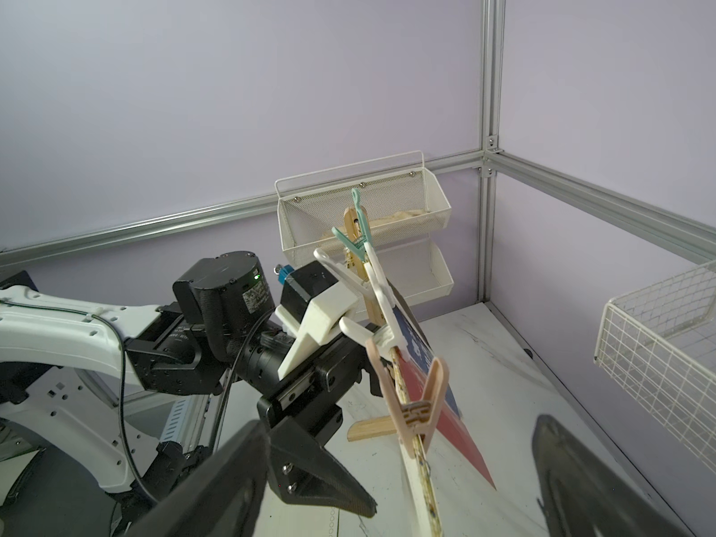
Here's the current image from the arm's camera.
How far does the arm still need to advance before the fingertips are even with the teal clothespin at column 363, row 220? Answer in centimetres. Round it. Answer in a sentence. The along-axis distance from the fingertips to the teal clothespin at column 363, row 220 works out to 24 centimetres.
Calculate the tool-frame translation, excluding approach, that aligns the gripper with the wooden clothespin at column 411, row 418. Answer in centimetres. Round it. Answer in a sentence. The alignment correction needed for the wooden clothespin at column 411, row 418 in the end effector's frame is 1 centimetre to the right and 5 centimetres down.
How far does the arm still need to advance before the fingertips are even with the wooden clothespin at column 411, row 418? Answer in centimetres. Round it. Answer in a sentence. The along-axis distance from the fingertips to the wooden clothespin at column 411, row 418 works out to 4 centimetres.
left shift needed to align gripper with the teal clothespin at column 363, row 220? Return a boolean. true
